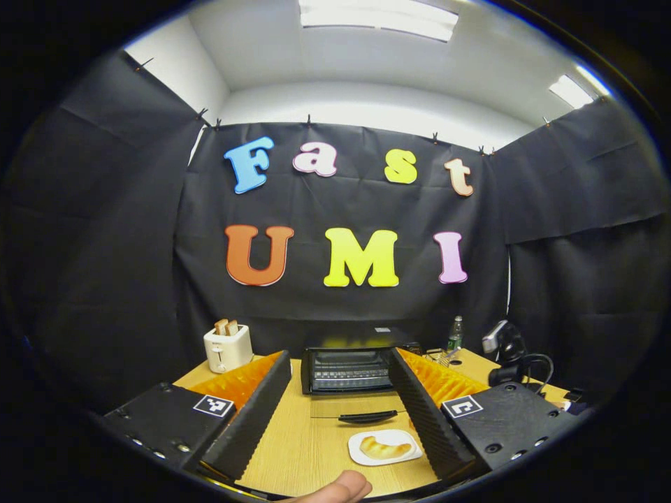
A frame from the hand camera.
Tell me how far into the scene the point at (x=231, y=351) sits, measured from the camera.
a. 192.5 cm
b. 107.2 cm
c. 59.7 cm
=> c. 59.7 cm
The point at (x=258, y=397) or the point at (x=254, y=321): which one is nearer the camera?
a. the point at (x=254, y=321)
b. the point at (x=258, y=397)
=> b. the point at (x=258, y=397)
The point at (x=276, y=396) further away than the point at (x=403, y=146)?
a. Yes
b. No
=> b. No
How far into the scene is the point at (x=288, y=266), counting from the camera?
a. 60.7 cm
b. 100.4 cm
c. 274.6 cm
d. 166.1 cm
=> b. 100.4 cm
depth from camera for the point at (x=244, y=226)
a. 45.6 cm
b. 99.8 cm
=> b. 99.8 cm
Please give distance of the point at (x=276, y=396) from the point at (x=244, y=226).
a. 100.6 cm
b. 63.9 cm
=> a. 100.6 cm
dist the point at (x=258, y=397) to the point at (x=254, y=321)?
a. 95.5 cm
b. 29.0 cm
c. 52.6 cm
=> a. 95.5 cm
What distance is there between the point at (x=231, y=351) and the point at (x=288, y=266)?
a. 51.4 cm
b. 105.7 cm
c. 24.9 cm
d. 12.1 cm
=> a. 51.4 cm
